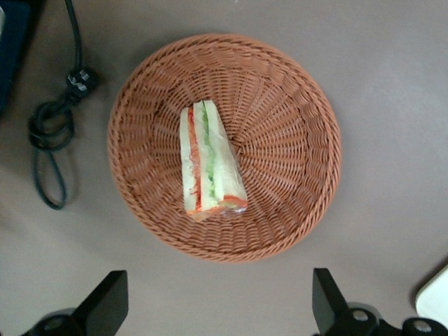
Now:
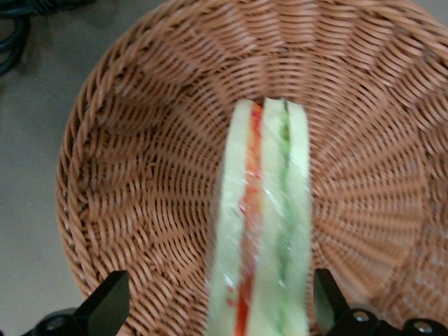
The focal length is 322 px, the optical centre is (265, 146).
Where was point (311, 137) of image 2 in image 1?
[226, 113]
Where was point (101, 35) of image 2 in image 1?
[106, 103]
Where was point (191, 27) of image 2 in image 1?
[142, 86]
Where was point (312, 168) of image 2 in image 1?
[234, 128]
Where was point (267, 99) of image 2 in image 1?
[194, 104]
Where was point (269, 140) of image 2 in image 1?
[197, 124]
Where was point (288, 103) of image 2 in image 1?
[205, 101]
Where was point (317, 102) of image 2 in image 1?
[221, 94]
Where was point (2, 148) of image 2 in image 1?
[84, 179]
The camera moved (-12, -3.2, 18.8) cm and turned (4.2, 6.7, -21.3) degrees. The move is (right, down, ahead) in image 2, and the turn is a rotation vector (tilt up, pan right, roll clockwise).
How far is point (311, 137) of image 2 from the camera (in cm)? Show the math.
Match in image 1: (226, 113)
Lens distortion: small
Corrected for the turn = (226, 113) rotated by (-4.2, -6.7, 21.3) degrees = (199, 117)
Shift in x = 199 − 311 = -112 px
Pixels from centre = 199 − 265 = -66 px
Depth = (focal length × move right − pixels from centre × move ahead) ÷ shift = (322 × (-12) − (-66) × 18.8) ÷ (-112) = (-3864 − (-1240.8)) ÷ (-112) = -2623.2 ÷ (-112) = 23.4 cm
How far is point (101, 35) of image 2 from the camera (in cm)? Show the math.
Match in image 1: (106, 103)
Lens distortion: small
Corrected for the turn = (106, 103) rotated by (-4.2, -6.7, 21.3) degrees = (84, 60)
Shift in y = 60 − 35 = 25 px
Pixels from centre = 60 − 146 = -86 px
Depth = (focal length × move down − pixels from centre × move ahead) ÷ shift = (322 × (-3.2) − (-86) × 18.8) ÷ 25 = (-1030.4 − (-1616.8)) ÷ 25 = 586.4 ÷ 25 = 23.5 cm
